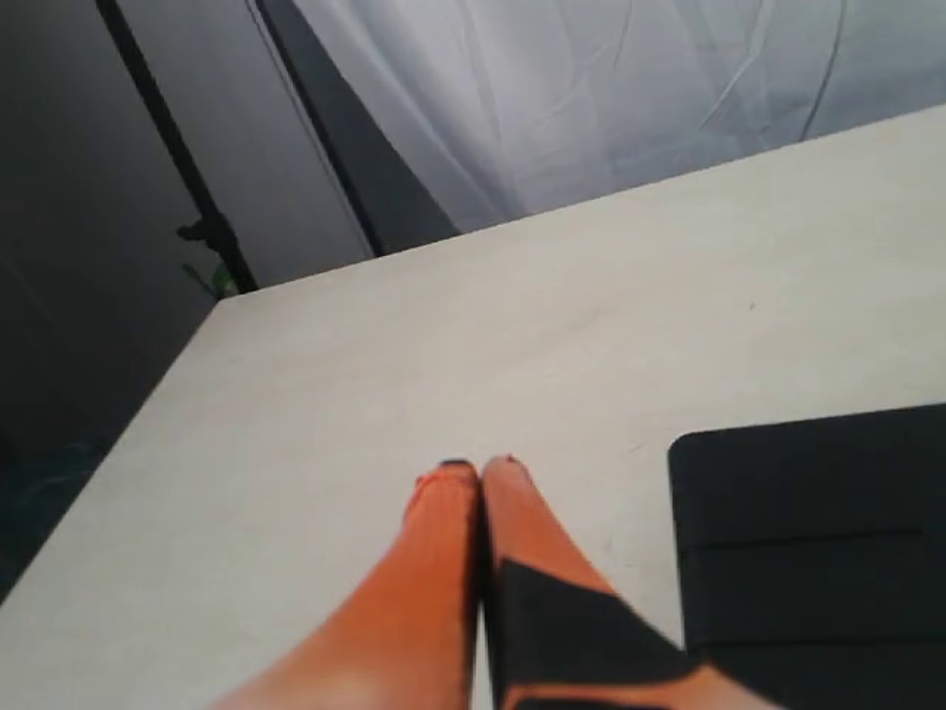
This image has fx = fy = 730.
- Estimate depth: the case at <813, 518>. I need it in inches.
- 11.5 inches
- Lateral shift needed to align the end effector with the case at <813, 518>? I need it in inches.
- 5.3 inches to the right
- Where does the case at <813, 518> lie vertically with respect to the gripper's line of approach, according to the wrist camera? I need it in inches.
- 4.1 inches down
